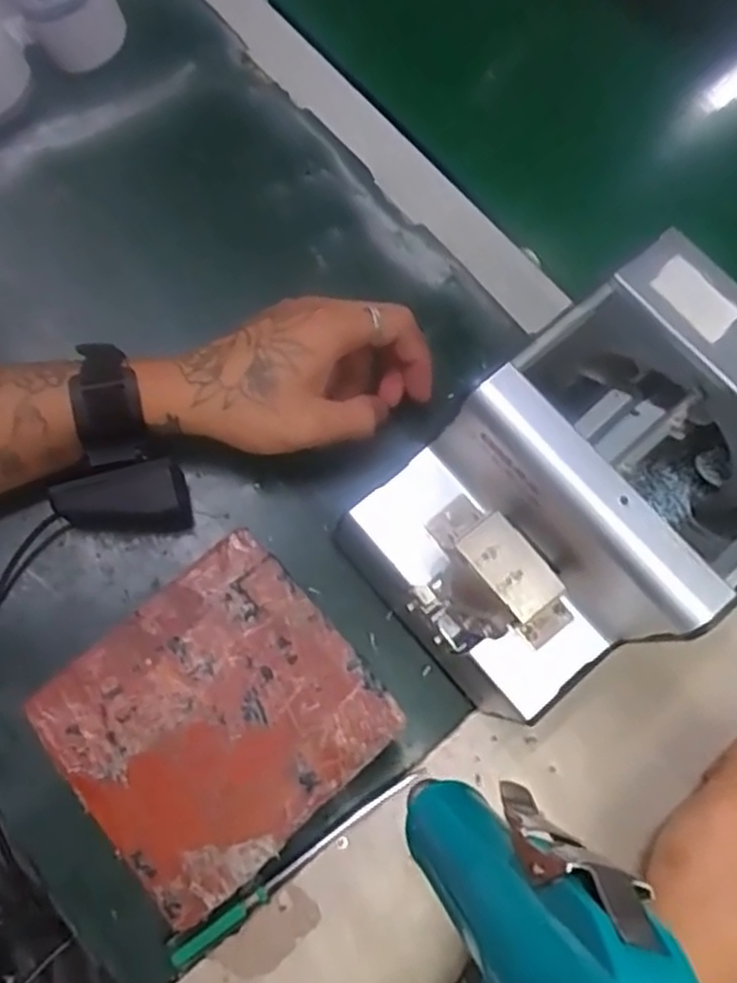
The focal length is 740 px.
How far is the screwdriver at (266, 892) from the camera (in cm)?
37.2
